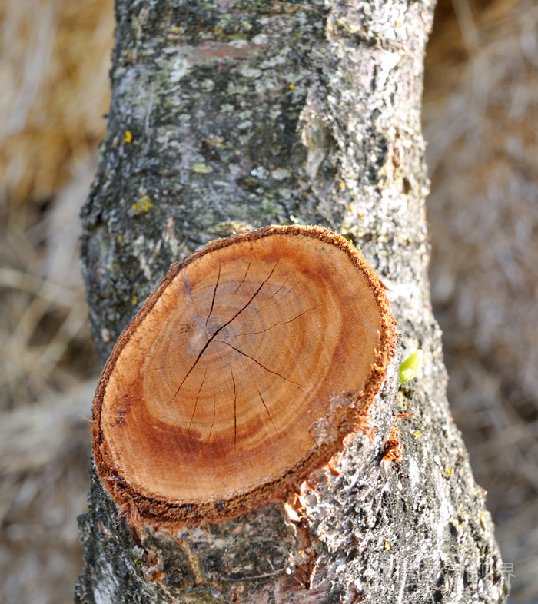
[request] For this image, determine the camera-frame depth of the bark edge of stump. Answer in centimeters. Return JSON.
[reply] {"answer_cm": 25.4}
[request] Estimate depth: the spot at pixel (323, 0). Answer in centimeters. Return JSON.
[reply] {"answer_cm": 33.2}
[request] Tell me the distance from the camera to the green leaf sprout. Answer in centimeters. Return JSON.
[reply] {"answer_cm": 28.1}
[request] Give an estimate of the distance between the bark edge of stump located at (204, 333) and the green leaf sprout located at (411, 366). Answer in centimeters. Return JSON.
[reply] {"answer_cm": 7.3}
